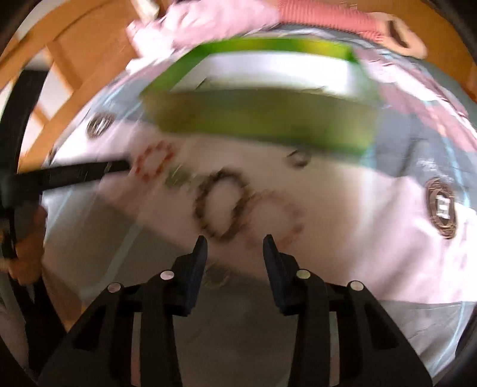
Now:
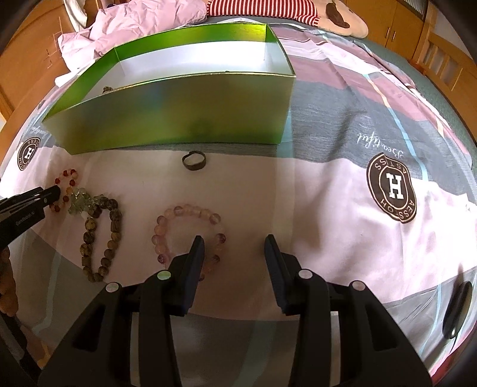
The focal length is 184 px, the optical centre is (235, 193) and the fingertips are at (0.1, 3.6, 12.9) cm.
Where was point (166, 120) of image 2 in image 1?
[263, 121]
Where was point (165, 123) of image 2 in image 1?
[262, 124]
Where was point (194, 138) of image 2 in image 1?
[287, 139]
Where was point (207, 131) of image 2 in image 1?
[299, 136]
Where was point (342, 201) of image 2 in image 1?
[403, 212]
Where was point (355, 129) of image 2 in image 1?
[419, 153]
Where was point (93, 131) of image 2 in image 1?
[193, 116]
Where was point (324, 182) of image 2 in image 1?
[392, 194]
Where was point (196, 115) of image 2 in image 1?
[290, 122]
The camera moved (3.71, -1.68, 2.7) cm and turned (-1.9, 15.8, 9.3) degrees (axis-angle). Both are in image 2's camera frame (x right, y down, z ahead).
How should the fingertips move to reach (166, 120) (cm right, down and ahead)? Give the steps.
In image 1: (263, 121)
Lens distortion: too large to triangulate
Estimated depth ≈ 13.8 cm
Right of the camera ≈ -5.8 cm
Down from the camera ≈ -6.2 cm
Offset = (right, down, depth) − fingertips = (-5.8, -6.2, 13.8) − (0.1, 3.6, 12.9) = (-5.9, -9.8, 0.9) cm
Between the fingers? no
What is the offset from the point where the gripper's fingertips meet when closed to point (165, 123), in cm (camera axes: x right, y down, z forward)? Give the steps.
In image 1: (262, 124)
Lens distortion: too large to triangulate
Estimated depth ≈ 14.2 cm
Right of the camera ≈ -6.0 cm
Down from the camera ≈ -6.0 cm
Offset = (right, down, depth) − fingertips = (-6.0, -6.0, 14.2) − (0.1, 3.6, 12.9) = (-6.1, -9.6, 1.3) cm
Between the fingers? no
